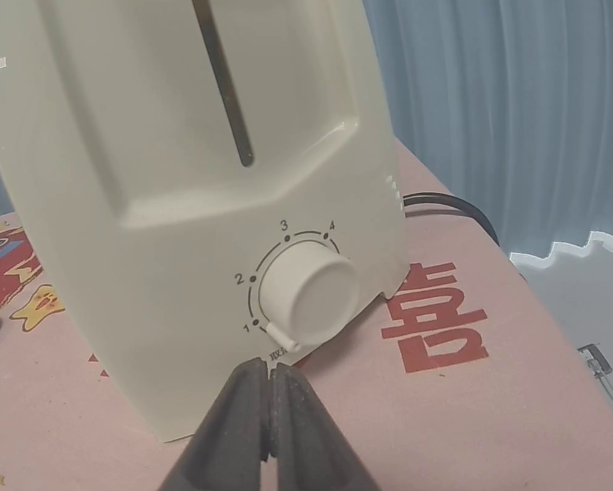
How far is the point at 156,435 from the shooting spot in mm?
96

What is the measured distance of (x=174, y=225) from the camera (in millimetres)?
72

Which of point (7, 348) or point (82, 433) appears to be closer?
point (82, 433)

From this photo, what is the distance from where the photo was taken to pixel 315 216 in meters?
0.10

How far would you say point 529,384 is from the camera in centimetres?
9.6

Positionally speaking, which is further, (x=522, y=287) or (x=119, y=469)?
(x=522, y=287)

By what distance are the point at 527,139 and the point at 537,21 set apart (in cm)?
36.8

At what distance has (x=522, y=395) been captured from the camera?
94mm

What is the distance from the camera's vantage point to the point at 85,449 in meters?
0.10

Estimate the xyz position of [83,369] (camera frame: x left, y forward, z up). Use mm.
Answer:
(110, 134, -67)

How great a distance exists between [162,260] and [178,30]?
5.6 cm

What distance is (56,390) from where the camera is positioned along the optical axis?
123 mm

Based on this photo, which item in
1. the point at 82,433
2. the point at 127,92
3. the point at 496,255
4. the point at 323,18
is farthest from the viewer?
the point at 496,255

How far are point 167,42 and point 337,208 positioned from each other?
2.67 inches

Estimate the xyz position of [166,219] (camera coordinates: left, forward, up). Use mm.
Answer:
(33, 71, 6)

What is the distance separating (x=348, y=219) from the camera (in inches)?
4.14

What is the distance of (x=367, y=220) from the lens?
0.11m

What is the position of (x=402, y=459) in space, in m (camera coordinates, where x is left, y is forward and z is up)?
(-0.030, 0.088, -0.065)

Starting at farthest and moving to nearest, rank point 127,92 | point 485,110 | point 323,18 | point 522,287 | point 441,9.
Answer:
point 485,110 > point 441,9 > point 522,287 > point 323,18 > point 127,92

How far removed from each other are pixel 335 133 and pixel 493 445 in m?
0.11

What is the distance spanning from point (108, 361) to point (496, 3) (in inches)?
43.17

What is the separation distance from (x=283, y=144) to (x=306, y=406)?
2.70 inches

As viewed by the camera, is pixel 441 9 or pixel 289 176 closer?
pixel 289 176
